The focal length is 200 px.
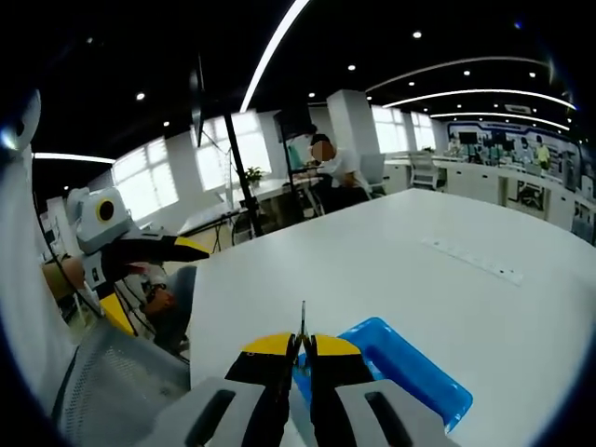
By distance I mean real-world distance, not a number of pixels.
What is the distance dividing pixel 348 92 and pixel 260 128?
2.03 metres

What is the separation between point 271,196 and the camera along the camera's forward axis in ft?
6.70

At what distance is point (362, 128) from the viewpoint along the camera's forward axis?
3.23 metres

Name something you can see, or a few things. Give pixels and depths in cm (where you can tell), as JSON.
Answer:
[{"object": "flush socket strip", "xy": [471, 260]}, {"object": "blue container", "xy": [422, 375], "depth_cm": 13.7}, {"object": "tweezers", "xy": [303, 317]}]

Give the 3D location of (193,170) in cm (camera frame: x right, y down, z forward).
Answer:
(-227.7, -139.8, 356.1)

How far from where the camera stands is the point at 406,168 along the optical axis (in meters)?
2.50

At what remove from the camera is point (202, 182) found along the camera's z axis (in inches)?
145.90

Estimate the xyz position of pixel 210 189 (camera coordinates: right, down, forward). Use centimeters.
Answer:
(-191.7, -101.0, 381.1)

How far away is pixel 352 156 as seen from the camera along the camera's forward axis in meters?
1.90

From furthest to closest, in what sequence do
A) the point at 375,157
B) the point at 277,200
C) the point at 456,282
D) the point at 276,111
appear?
the point at 276,111, the point at 277,200, the point at 375,157, the point at 456,282

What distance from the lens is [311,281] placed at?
15.94 inches

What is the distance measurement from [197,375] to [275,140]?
4.49 m

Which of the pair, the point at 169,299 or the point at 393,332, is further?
the point at 169,299

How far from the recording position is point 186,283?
827 mm

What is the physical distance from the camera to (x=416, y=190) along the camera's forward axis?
94.6 centimetres

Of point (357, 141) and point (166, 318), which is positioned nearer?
point (166, 318)

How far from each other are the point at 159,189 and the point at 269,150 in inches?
102.25

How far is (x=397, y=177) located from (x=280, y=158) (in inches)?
100.89
